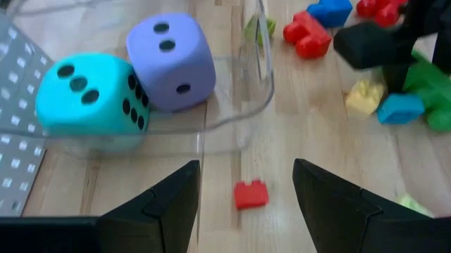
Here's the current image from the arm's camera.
[request] Sweeping a sheet leftward across the whole view, which ends up covered first: the small red brick at column 251, row 195 or the teal die at column 89, row 95?
[reply] the small red brick
[request] So that the arms' paths don't cross, which object should the right-hand arm in the image handle, the small red brick at column 251, row 195 or the teal die at column 89, row 95?
[reply] the small red brick
[request] Measuring in pixels up from the bottom edge of the photo, is the small red brick at column 251, row 195 at a lesser height than the teal die at column 89, row 95?
[reply] yes
[request] Reading the photo as a north-up map, which of the small red brick at column 251, row 195 or the teal die at column 89, row 95 would you reach first when walking in from its northern edge?
[reply] the teal die
